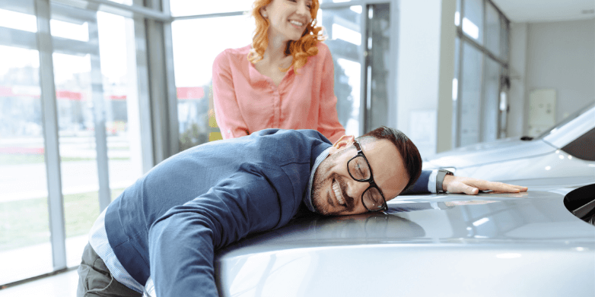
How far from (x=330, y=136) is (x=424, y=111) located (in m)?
3.07

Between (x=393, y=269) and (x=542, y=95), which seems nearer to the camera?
(x=393, y=269)

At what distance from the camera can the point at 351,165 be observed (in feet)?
3.32

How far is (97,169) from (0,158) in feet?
3.46

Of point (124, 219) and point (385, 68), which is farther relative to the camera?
point (385, 68)

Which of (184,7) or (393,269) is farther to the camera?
(184,7)

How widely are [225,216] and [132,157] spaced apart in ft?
18.0

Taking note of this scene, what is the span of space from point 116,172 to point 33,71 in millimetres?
1558

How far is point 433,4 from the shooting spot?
481 cm

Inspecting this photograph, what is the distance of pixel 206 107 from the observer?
6.26m

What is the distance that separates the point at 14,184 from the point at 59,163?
0.43 meters

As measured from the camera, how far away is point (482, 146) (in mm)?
2503

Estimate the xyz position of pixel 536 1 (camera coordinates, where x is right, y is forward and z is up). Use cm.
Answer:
(439, 898, 269)

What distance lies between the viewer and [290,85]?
77.3 inches

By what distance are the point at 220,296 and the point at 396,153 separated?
49cm

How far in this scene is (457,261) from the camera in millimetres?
739

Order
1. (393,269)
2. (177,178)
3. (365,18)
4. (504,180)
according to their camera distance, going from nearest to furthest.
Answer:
(393,269) < (177,178) < (504,180) < (365,18)

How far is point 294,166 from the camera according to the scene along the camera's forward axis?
100 cm

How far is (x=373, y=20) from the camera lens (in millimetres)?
5438

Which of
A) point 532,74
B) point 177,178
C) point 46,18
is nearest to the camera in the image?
point 177,178

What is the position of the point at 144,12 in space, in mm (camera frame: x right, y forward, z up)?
(-1842, 5640, 1643)

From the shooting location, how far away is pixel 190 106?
20.7 feet

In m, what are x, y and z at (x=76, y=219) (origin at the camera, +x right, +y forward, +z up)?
(-2.26, 4.70, -0.73)
